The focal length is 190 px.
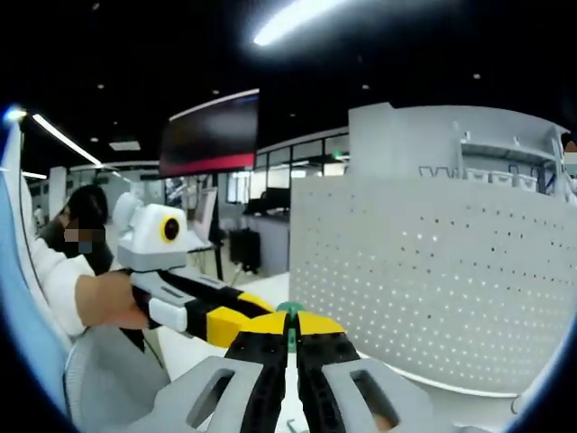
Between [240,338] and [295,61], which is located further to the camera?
[295,61]

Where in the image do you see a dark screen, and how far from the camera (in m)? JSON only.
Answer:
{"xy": [212, 131], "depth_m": 0.695}

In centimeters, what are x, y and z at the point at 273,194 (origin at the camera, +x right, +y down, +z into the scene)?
(-28.3, -44.5, 295.5)

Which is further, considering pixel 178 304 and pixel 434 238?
pixel 434 238

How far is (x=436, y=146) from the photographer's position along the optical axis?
190.2 centimetres

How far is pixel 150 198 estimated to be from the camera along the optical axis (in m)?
4.426

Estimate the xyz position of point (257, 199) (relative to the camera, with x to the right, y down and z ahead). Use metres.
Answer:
(-0.528, -0.355, 2.894)

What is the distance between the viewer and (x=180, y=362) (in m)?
0.265

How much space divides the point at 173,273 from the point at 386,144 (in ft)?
9.690

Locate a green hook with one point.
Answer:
[290,311]

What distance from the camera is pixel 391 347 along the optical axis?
27.1 cm

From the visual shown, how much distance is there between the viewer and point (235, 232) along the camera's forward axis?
267.2 cm

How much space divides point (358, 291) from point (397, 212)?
164 millimetres

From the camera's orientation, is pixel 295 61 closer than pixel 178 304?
No

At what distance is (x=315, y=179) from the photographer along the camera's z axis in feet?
1.277

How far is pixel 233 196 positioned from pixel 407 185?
17.988 ft

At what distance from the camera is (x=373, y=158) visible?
2554 mm

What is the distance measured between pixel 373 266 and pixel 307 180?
0.223 m

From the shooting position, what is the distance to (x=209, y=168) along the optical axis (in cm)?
71.6
